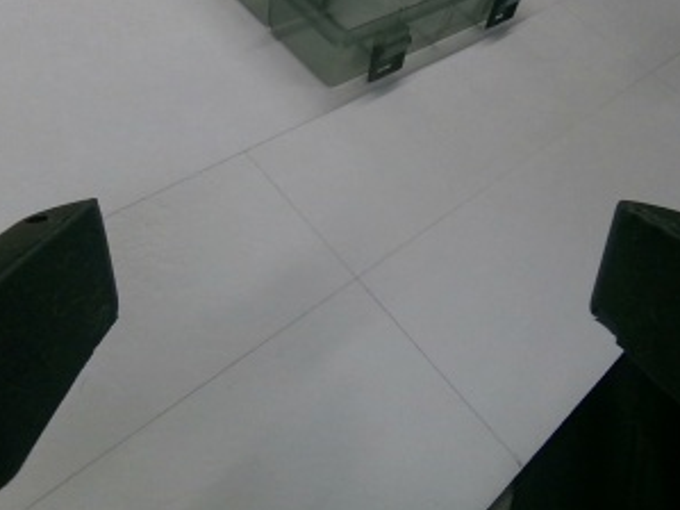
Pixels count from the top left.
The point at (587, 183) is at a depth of 31cm.
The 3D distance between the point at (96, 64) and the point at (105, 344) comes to 17cm.
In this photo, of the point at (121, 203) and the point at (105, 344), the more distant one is the point at (121, 203).
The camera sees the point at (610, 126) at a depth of 34cm.
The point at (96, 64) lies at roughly 27cm from the camera.
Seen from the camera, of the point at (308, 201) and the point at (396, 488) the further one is the point at (308, 201).
